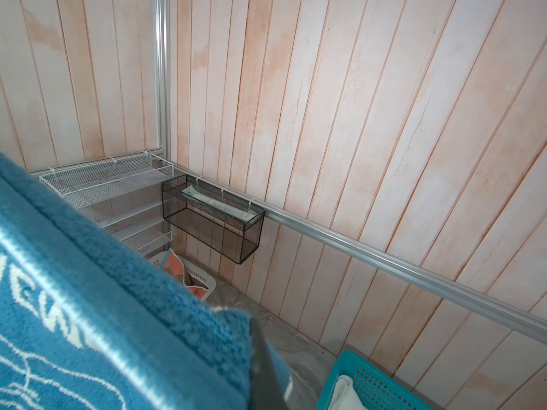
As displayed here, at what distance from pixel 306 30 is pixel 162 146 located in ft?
1.947

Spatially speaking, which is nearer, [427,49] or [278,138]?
[427,49]

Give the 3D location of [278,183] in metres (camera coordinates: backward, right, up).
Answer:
(-0.695, 0.010, 0.060)

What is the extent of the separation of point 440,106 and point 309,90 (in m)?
0.267

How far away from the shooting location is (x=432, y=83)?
19.18 inches

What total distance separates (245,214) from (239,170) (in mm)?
162

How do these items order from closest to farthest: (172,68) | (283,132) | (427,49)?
(427,49) → (283,132) → (172,68)

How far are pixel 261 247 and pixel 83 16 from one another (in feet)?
2.544

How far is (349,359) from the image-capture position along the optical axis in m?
0.658

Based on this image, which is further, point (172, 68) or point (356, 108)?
point (172, 68)

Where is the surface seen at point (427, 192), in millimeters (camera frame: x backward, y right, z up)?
(-544, 328, 27)

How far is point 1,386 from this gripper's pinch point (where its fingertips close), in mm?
140

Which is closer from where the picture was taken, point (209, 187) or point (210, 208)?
point (210, 208)

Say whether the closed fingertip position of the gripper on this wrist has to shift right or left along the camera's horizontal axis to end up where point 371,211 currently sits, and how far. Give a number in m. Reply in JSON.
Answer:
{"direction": "right", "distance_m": 0.252}

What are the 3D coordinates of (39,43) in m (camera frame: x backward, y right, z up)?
(-0.453, -0.536, 0.348)

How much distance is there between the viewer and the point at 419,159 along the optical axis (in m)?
0.532

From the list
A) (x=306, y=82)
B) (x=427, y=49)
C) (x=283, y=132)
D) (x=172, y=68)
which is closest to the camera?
(x=427, y=49)

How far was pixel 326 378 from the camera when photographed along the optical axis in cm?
69.3

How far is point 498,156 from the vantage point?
0.479 metres

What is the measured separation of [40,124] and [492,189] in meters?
1.006

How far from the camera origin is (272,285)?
2.674 ft

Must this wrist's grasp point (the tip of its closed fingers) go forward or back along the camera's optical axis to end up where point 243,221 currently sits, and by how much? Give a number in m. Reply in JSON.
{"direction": "forward", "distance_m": 0.523}

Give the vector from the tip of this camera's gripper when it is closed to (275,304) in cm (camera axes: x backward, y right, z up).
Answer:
(-74.0, 1.3, -28.6)

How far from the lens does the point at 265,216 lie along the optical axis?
28.33 inches

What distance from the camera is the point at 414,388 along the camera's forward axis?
2.258ft

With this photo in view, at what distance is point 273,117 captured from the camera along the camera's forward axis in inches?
25.23

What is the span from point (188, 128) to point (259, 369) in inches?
32.35
